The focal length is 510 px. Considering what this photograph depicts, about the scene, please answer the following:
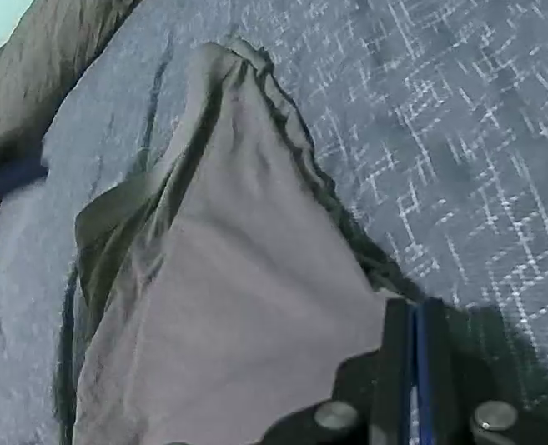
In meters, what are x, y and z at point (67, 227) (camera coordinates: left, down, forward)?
(0.224, 0.009, 0.521)

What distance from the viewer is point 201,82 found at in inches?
12.28

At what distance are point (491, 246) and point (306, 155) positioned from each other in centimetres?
10.6

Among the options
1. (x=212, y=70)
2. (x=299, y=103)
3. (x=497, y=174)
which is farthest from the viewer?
(x=212, y=70)

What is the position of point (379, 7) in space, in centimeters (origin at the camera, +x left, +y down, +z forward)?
(-4.8, -10.4, 22.9)

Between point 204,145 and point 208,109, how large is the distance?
0.074 feet

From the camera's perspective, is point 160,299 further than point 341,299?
Yes

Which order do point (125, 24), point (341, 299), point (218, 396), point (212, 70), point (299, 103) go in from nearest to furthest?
point (341, 299)
point (218, 396)
point (299, 103)
point (212, 70)
point (125, 24)

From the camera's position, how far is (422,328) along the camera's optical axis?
0.109 meters

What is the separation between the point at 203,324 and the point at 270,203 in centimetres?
6.2

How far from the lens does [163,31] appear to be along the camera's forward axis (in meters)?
0.581

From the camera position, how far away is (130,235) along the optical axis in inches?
12.77

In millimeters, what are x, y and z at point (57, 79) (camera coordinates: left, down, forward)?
(438, -261, 916)

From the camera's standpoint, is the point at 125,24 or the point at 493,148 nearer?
the point at 493,148

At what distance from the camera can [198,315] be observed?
230 millimetres

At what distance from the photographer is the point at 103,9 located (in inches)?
32.59

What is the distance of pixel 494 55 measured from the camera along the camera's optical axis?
0.519 feet

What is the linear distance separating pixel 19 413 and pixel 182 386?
34.7 cm

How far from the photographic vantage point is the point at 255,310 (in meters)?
0.201

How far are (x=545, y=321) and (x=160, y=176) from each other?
0.863 ft

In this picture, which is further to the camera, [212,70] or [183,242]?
[212,70]

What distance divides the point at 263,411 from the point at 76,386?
227 millimetres

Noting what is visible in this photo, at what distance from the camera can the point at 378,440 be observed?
0.078 metres
